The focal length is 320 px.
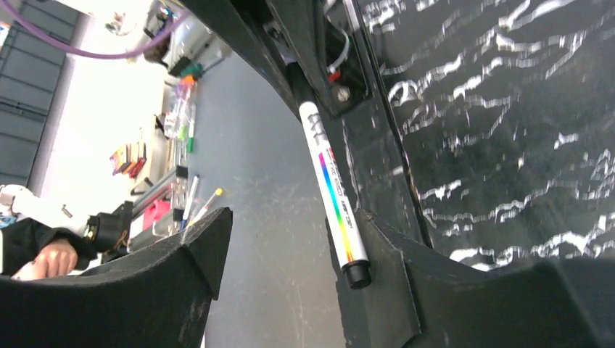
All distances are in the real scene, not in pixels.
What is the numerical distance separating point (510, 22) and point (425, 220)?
214 mm

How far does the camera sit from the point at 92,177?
75.51 inches

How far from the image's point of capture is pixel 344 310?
1.174 feet

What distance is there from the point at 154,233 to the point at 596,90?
791 millimetres

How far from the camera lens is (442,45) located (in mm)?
354

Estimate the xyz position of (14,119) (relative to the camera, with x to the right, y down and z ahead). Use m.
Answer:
(-1.665, -0.329, 1.767)

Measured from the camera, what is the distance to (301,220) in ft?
1.448

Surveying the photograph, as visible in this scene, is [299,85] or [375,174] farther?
[375,174]

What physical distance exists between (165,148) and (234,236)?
189.5cm

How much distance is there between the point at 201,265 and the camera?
0.347 feet

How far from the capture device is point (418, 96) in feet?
1.182

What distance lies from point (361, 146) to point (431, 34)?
15.4cm

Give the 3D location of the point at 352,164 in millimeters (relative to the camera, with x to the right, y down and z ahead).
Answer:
(56, -16, 401)

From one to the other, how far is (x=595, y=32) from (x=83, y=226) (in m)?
1.013

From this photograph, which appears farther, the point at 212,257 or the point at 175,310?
the point at 212,257

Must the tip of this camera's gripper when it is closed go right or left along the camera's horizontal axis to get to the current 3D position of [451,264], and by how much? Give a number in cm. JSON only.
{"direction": "right", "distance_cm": 4.4}

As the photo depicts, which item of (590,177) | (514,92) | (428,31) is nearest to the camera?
(590,177)

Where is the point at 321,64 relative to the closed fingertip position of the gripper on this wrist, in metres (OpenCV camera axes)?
(0.016, -0.083, 0.031)

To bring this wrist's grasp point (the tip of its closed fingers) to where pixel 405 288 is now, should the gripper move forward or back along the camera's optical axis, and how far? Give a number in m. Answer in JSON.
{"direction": "back", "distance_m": 0.074}

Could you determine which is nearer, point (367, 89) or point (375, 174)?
point (375, 174)

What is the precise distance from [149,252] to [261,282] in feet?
1.322

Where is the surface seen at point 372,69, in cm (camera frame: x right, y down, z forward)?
(8.6, -14.4, 41.8)

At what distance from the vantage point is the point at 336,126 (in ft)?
1.438

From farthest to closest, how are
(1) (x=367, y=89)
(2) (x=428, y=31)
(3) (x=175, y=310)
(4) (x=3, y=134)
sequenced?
(4) (x=3, y=134), (1) (x=367, y=89), (2) (x=428, y=31), (3) (x=175, y=310)

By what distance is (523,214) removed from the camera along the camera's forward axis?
0.262m

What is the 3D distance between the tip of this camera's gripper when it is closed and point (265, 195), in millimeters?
369

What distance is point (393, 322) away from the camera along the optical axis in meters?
0.086
